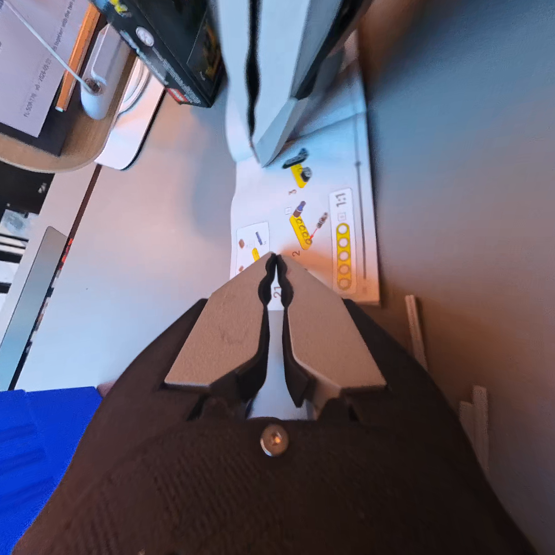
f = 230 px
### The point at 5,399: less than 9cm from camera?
no

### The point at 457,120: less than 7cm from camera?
no

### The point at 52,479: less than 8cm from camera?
no

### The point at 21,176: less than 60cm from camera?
no

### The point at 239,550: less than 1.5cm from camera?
no

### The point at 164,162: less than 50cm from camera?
yes

